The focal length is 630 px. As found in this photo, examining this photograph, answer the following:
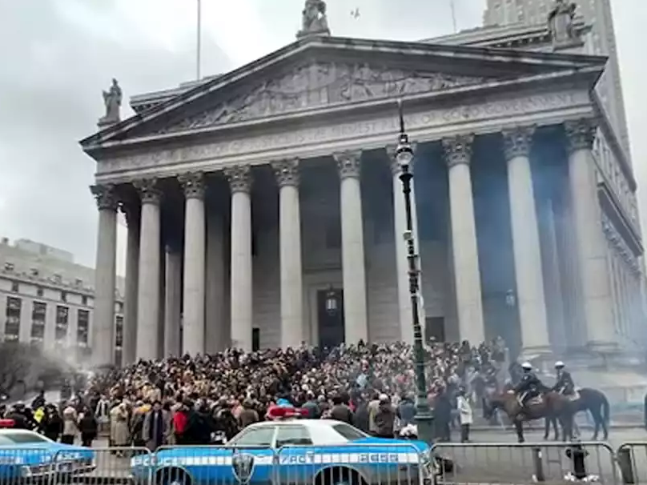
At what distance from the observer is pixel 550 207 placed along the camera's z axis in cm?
3066

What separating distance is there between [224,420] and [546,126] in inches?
740

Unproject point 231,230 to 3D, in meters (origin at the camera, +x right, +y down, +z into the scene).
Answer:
(-4.72, -0.59, 33.19)

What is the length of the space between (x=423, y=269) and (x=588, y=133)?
11.2 meters

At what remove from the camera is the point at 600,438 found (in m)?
13.7

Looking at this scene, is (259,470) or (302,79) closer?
(259,470)

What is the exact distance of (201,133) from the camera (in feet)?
101

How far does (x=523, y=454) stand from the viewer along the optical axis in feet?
29.7

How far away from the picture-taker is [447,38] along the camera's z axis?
3836 cm

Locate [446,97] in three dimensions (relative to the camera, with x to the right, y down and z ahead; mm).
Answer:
(5333, -6298, 27233)

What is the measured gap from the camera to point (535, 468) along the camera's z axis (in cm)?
926

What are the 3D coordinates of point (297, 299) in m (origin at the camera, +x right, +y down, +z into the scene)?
(-1.13, 2.54, 28.25)

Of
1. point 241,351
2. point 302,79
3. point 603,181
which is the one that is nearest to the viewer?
point 241,351

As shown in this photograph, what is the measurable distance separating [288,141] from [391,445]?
2250cm

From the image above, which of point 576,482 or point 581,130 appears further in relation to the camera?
point 581,130

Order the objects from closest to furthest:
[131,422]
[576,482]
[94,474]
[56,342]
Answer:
[576,482] < [94,474] < [131,422] < [56,342]

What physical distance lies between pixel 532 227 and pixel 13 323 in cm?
6607

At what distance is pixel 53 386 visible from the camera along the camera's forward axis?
48.9m

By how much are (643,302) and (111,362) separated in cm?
6614

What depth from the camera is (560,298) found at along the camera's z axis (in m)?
29.1

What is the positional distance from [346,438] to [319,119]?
21.5 meters

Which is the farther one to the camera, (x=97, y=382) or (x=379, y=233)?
(x=379, y=233)

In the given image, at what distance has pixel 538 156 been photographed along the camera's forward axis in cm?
2840
